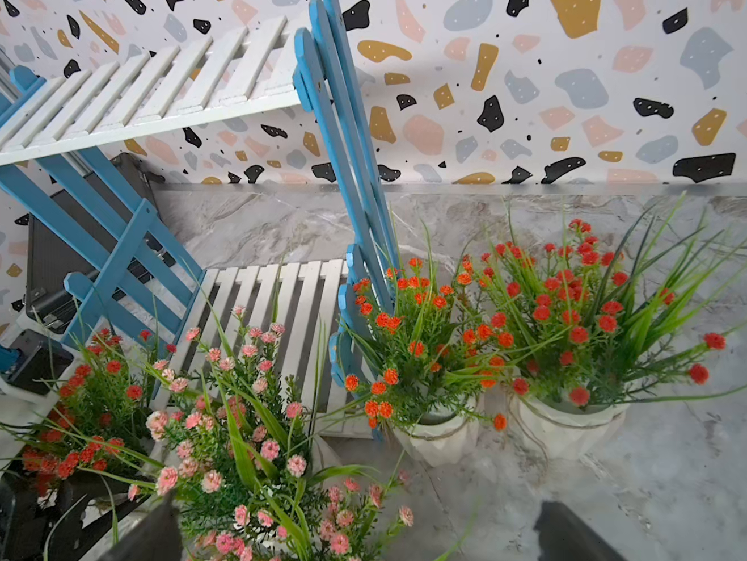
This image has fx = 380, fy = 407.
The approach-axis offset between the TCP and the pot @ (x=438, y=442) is 0.166 metres.
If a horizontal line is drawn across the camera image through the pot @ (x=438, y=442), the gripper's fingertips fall below it.
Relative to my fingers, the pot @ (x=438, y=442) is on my right.
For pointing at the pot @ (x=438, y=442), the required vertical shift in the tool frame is down.
